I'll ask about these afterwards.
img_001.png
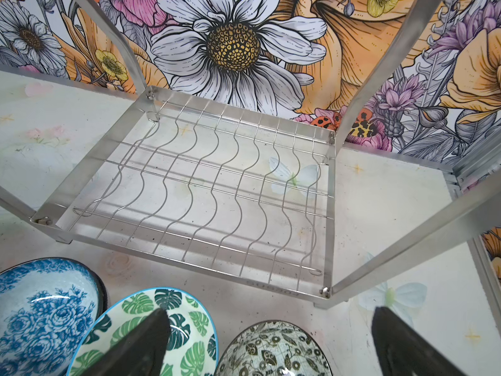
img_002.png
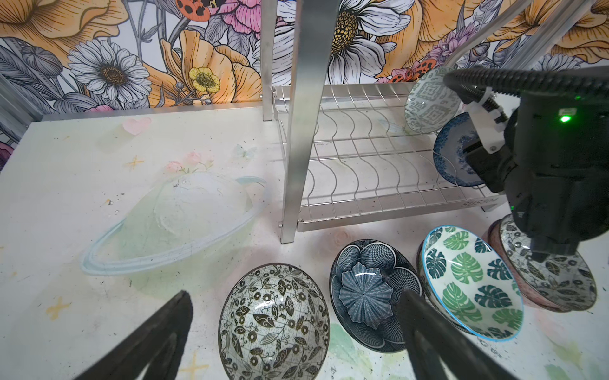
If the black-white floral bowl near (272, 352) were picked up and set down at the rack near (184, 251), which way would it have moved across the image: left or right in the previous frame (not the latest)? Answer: left
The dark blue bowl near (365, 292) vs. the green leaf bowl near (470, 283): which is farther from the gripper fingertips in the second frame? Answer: the green leaf bowl
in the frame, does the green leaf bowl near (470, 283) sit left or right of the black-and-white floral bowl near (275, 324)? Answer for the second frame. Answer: right
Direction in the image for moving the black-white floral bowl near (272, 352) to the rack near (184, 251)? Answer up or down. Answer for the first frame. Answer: up
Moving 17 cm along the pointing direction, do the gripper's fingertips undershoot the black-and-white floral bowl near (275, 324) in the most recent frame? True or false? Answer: false
